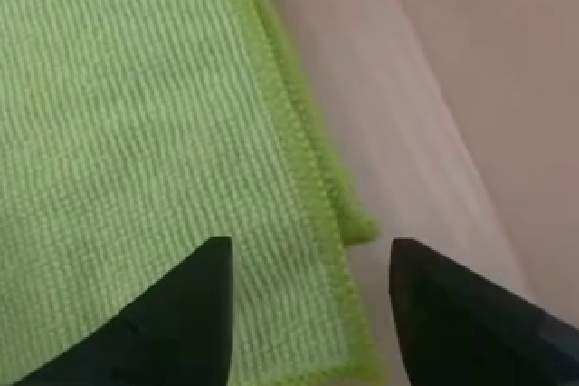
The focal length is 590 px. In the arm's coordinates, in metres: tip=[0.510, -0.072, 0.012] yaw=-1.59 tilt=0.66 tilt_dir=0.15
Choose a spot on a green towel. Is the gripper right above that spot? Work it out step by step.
Green towel: pixel (84, 106)
Where the gripper would land: (327, 279)
Gap right in the picture ≈ -0.057 m
Gap up in the picture ≈ 0.041 m
Picture right, in the arm's axes = (cos(yaw), sin(yaw)) = (cos(-1.59), sin(-1.59)) = (-0.019, -1.000)
Picture up, in the arm's axes = (-sin(yaw), cos(yaw)) = (1.000, -0.019)
Move = gap right × picture right + gap up × picture up = -0.057 × (-0.019, -1.000) + 0.041 × (1.000, -0.019) = (0.042, 0.056) m
Target = tip + move = (0.510, -0.072) + (0.042, 0.056) = (0.552, -0.016) m
Distance to move = √(0.042² + 0.056²) = 0.070 m
Lined up (within 0.02 m)? 0.070 ≥ 0.02, so no
